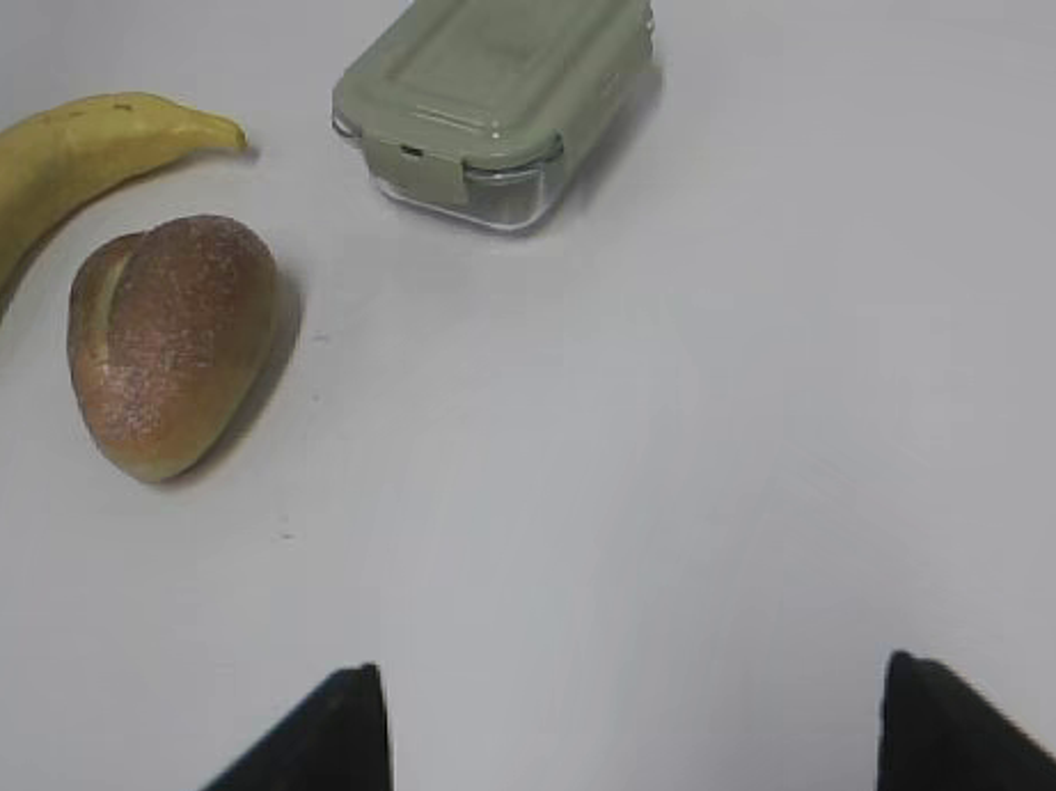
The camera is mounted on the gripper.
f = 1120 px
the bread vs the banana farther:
the banana
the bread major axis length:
9.6cm
